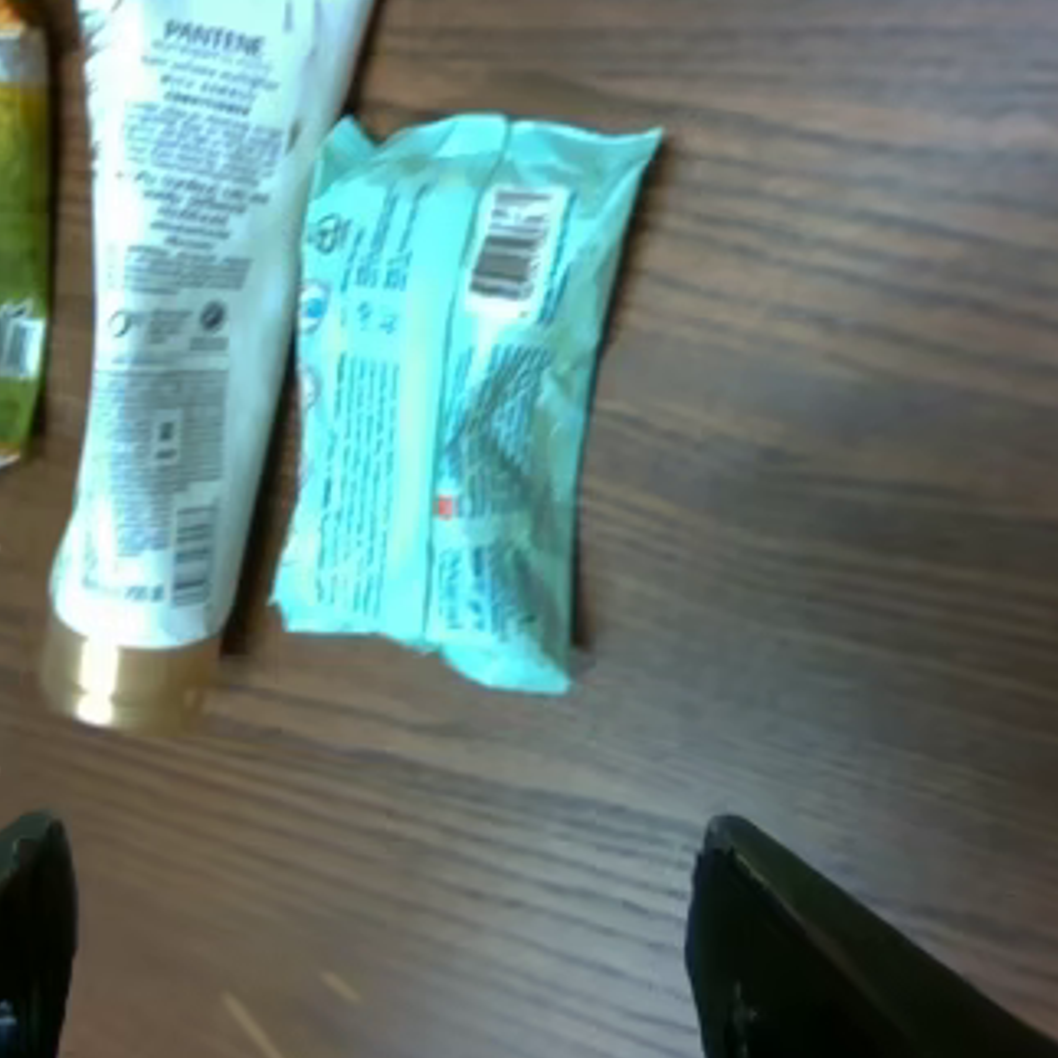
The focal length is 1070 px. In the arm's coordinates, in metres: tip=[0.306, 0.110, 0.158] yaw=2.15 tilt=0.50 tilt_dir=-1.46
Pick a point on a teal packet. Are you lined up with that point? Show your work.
Teal packet: at (470, 211)
Where the gripper would land: (702, 502)
Offset right in the picture ~ -0.048 m
Offset up in the picture ~ 0.064 m
Picture right, in the arm's axes = (cos(yaw), sin(yaw)) = (cos(2.15), sin(2.15)) = (-0.547, 0.837)
Picture up, in the arm's axes = (-sin(yaw), cos(yaw)) = (-0.837, -0.547)
Move = offset right * picture right + offset up * picture up = -0.048 * (-0.547, 0.837) + 0.064 * (-0.837, -0.547) = (-0.027, -0.075) m
Target = tip + move = (0.306, 0.110) + (-0.027, -0.075) = (0.279, 0.035) m
Length of the move = sqrt((-0.027)**2 + (-0.075)**2) = 0.080 m
Lined up (within 0.02 m)? 0.080 >= 0.02, so no
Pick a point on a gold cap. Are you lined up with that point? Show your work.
Gold cap: at (135, 689)
Where the gripper would land: (702, 502)
Offset right in the picture ~ -0.131 m
Offset up in the picture ~ -0.056 m
Picture right, in the arm's axes = (cos(yaw), sin(yaw)) = (cos(2.15), sin(2.15)) = (-0.547, 0.837)
Picture up, in the arm's axes = (-sin(yaw), cos(yaw)) = (-0.837, -0.547)
Move = offset right * picture right + offset up * picture up = -0.131 * (-0.547, 0.837) + (-0.056) * (-0.837, -0.547) = (0.119, -0.079) m
Target = tip + move = (0.306, 0.110) + (0.119, -0.079) = (0.425, 0.031) m
Length of the move = sqrt(0.119**2 + (-0.079)**2) = 0.143 m
Lined up (within 0.02 m)? 0.143 >= 0.02, so no
